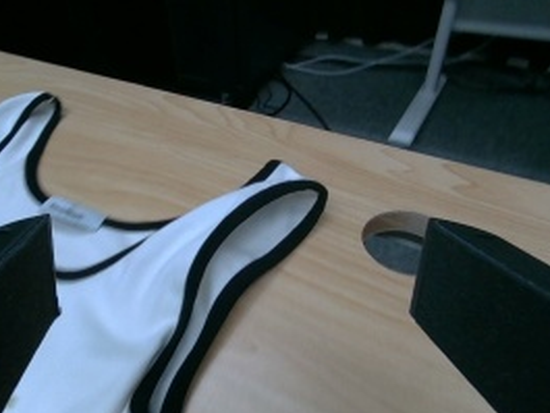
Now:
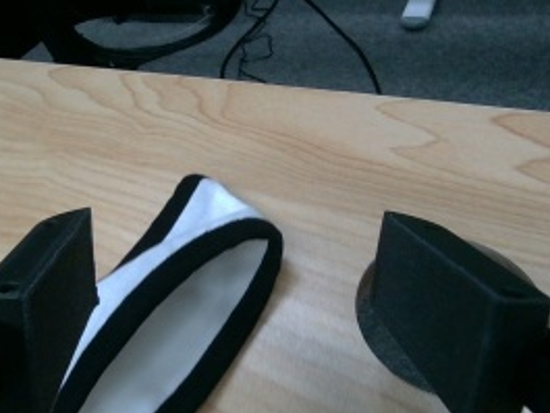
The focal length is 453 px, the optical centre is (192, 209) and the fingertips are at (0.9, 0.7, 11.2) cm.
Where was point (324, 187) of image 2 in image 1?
[348, 182]
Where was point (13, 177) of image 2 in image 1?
[142, 150]
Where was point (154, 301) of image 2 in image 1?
[251, 211]
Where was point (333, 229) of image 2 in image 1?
[351, 201]
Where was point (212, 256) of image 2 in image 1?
[289, 192]
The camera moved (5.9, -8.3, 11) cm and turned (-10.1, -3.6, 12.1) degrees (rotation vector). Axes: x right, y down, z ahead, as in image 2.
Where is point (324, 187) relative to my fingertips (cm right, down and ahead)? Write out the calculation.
Same point in image 1: (348, 182)
Lens distortion: small
Corrected for the turn = (348, 182) rotated by (10.1, 3.6, -12.1) degrees = (368, 61)
Parallax in y = 61 - 187 = -126 px
Pixels from centre = 61 - 209 = -148 px
Depth = (focal length * move down - pixels from centre * move ahead) / parallax = (453 * (-8.3) - (-148) * 11) / (-126) = (-3759.9 - (-1628)) / (-126) = -2131.9 / (-126) = 16.9 cm
Right of the camera = (x - centre x) * depth / focal length = (324 - 192) * 16.9 / 453 = 4.9 cm
Down from the camera = (y - centre y) * depth / focal length = (187 - 209) * 16.9 / 453 = -0.8 cm
Offset = (right, down, depth) - fingertips = (4.9, -0.8, 16.9) - (0.9, 0.7, 11.2) = (4.0, -1.5, 5.7) cm
Between the fingers? no
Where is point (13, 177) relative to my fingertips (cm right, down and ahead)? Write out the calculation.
Same point in image 1: (142, 150)
Lens distortion: small
Corrected for the turn = (142, 150) rotated by (10.1, 3.6, -12.1) degrees = (149, 77)
Parallax in x = 149 - 13 = 136 px
Pixels from centre = 149 - 192 = -43 px
Depth = (focal length * move right - pixels from centre * move ahead) / parallax = (453 * 5.9 - (-43) * 11) / 136 = (2672.7 - (-473)) / 136 = 3145.7 / 136 = 23.1 cm
Right of the camera = (x - centre x) * depth / focal length = (13 - 192) * 23.1 / 453 = -9.1 cm
Down from the camera = (y - centre y) * depth / focal length = (177 - 209) * 23.1 / 453 = -1.6 cm
Offset = (right, down, depth) - fingertips = (-9.1, -1.6, 23.1) - (0.9, 0.7, 11.2) = (-10.0, -2.3, 11.9) cm
Between the fingers? no
